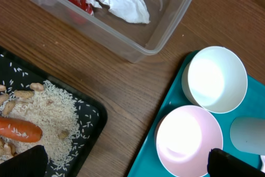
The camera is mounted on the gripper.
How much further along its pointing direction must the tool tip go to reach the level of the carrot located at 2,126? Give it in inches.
About 5.2 in along the axis.
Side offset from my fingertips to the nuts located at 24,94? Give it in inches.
Around 6.6 in to the left.
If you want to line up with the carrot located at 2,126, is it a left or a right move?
Should be left.
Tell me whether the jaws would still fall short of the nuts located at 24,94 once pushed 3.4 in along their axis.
yes
